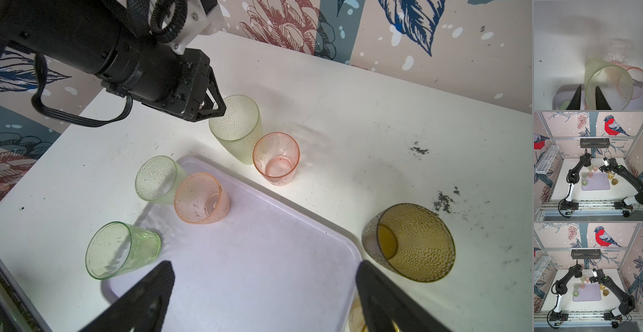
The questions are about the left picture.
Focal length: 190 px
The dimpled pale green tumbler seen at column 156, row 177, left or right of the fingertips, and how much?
Left 198mm
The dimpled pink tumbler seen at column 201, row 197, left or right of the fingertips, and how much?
Left 115mm
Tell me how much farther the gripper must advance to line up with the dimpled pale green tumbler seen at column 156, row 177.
Roughly 239mm
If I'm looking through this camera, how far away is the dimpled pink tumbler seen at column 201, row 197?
Roughly 346mm
